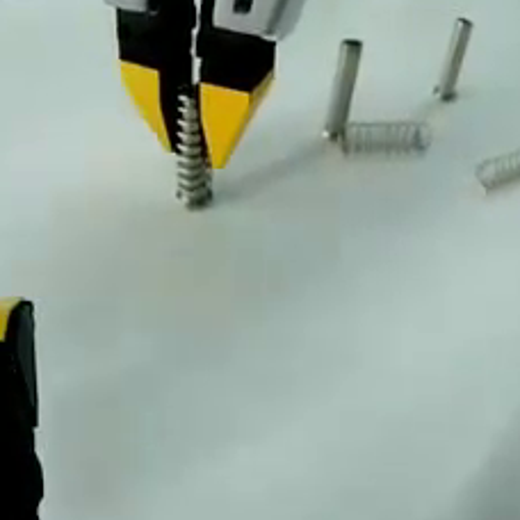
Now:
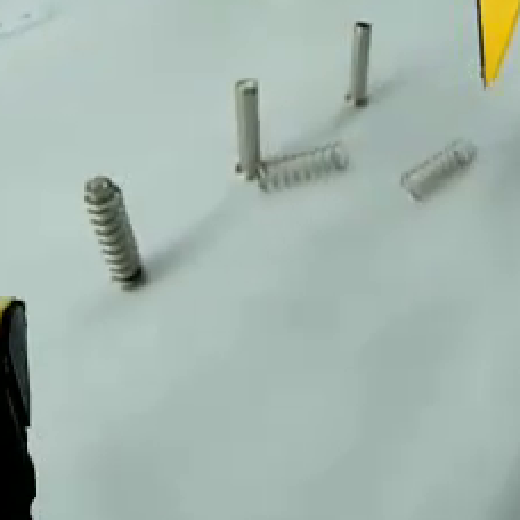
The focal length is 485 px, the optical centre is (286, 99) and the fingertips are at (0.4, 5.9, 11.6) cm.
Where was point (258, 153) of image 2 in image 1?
[347, 114]
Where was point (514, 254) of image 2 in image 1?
out of view
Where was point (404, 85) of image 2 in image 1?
[490, 93]
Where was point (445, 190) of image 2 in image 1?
[515, 188]
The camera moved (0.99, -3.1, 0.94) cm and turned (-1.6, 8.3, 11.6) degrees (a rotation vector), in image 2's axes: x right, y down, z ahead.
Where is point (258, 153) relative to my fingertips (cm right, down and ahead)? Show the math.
Same point in image 1: (347, 114)
Lens distortion: small
Corrected for the turn = (347, 114) rotated by (1.6, -8.3, -11.6) degrees = (277, 95)
Shift in y = 95 − 153 = -58 px
Pixels from centre = 95 − 99 = -4 px
Depth = (focal length × move down − pixels from centre × move ahead) ÷ shift = (485 × (-3.1) − (-4) × 0.94) ÷ (-58) = (-1503.5 − (-3.76)) ÷ (-58) = -1499.74 ÷ (-58) = 25.9 cm
Right of the camera = (x − centre x) × depth ÷ focal length = (258 − 286) × 25.9 ÷ 485 = -1.5 cm
Down from the camera = (y − centre y) × depth ÷ focal length = (153 − 99) × 25.9 ÷ 485 = 2.9 cm
Offset = (right, down, depth) − fingertips = (-1.5, 2.9, 25.9) − (0.4, 5.9, 11.6) = (-1.9, -3.0, 14.3) cm
Between the fingers? no
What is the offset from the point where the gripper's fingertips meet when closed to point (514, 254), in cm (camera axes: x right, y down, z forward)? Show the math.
Same point in image 1: out of view, so can't triangulate
Estimated depth ≈ 21.4 cm
Right of the camera ≈ 11.4 cm
Down from the camera ≈ 7.7 cm
Offset = (right, down, depth) − fingertips = (11.4, 7.7, 21.4) − (0.4, 5.9, 11.6) = (11.0, 1.8, 9.8) cm
Between the fingers? no
